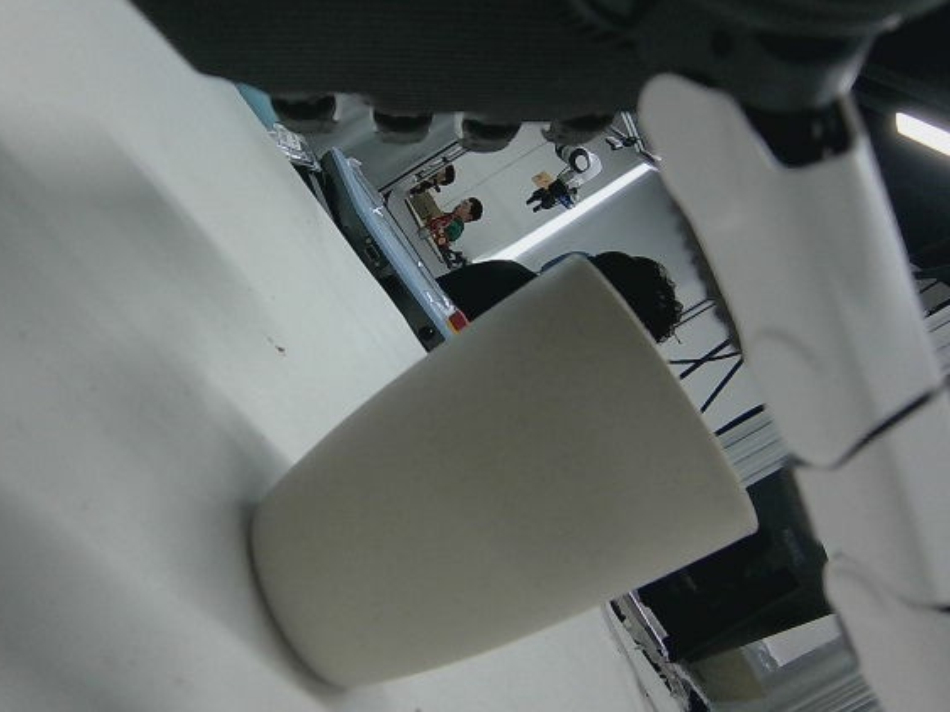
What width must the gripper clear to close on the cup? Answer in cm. 6.4 cm
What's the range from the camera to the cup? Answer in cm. 15.8 cm
